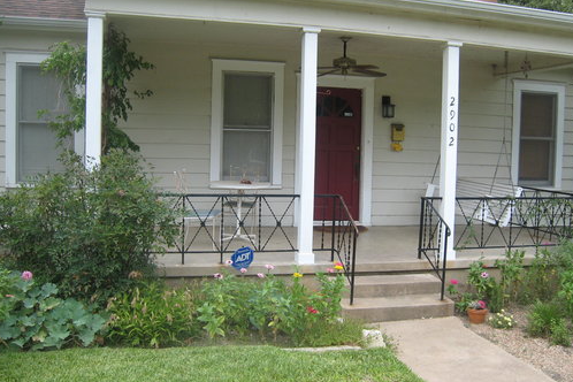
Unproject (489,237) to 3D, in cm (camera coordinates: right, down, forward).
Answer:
(256, 59, 692)

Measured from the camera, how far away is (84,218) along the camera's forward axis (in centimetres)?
451

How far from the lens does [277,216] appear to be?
7.70m

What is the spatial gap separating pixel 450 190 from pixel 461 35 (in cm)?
171

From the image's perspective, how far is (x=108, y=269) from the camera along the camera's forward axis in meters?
4.51

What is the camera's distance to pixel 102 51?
18.5 ft

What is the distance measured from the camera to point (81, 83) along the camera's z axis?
603 cm

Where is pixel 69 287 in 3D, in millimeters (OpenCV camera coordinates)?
(-1709, 758, 4501)

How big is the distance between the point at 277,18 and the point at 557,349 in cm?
396

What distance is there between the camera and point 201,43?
289 inches

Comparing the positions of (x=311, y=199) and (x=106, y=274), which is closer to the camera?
(x=106, y=274)

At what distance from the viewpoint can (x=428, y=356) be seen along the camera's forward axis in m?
4.43

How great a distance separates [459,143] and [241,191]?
3520mm

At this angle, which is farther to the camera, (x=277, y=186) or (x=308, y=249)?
(x=277, y=186)

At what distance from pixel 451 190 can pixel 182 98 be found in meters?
3.69

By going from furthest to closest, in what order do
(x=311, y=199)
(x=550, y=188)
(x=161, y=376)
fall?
(x=550, y=188), (x=311, y=199), (x=161, y=376)

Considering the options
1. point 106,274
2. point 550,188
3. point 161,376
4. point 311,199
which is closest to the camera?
point 161,376

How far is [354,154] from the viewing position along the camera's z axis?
8.06 metres

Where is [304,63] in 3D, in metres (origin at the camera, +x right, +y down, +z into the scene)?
(0.18, -1.26, 5.53)

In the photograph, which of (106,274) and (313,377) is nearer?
(313,377)

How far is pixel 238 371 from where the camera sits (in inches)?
146

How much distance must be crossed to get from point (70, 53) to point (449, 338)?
4665 mm

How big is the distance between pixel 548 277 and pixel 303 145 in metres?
3.03
